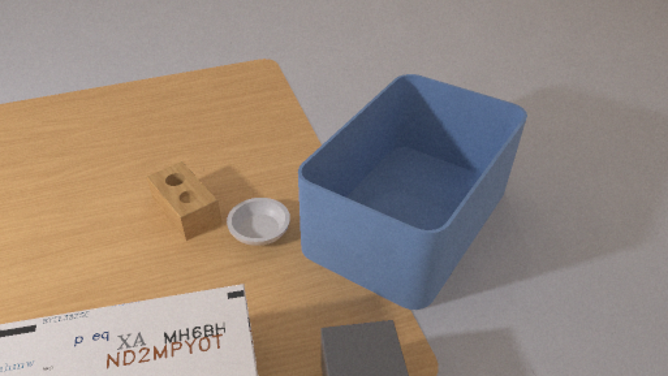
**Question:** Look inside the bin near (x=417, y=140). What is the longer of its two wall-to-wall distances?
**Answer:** 16 centimeters

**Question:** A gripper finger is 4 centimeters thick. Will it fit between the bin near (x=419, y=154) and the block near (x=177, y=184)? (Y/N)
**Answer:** Y

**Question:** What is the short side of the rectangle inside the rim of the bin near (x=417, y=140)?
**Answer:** 11 centimeters

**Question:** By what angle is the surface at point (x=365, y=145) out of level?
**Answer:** 90°

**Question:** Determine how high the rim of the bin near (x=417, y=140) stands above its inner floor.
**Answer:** 7 centimeters

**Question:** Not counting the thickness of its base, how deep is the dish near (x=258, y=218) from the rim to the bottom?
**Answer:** 1 centimeter

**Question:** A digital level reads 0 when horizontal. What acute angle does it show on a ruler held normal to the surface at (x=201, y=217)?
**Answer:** 0°

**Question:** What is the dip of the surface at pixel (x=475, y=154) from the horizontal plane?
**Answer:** 90°

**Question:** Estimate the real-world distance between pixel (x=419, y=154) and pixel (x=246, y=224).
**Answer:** 18 centimeters

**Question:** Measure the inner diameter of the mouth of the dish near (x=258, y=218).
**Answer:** 4 centimeters

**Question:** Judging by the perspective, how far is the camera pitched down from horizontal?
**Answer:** 41°

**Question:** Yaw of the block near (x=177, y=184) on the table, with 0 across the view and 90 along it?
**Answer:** 52°

